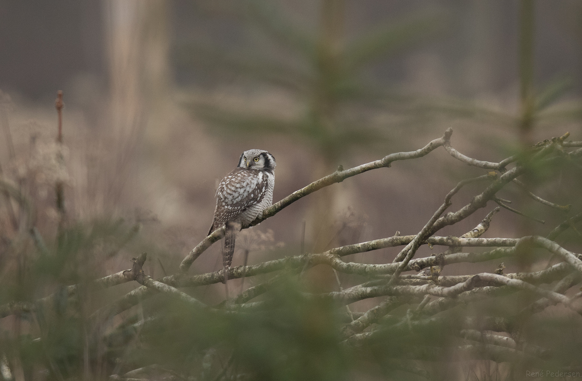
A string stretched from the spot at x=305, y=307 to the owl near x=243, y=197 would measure 876 millimeters.
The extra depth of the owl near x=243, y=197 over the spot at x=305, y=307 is 851 millimeters.
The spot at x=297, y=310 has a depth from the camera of 966 millimeters.
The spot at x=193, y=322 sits 971 millimeters from the camera.
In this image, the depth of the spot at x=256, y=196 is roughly 1846 millimeters.
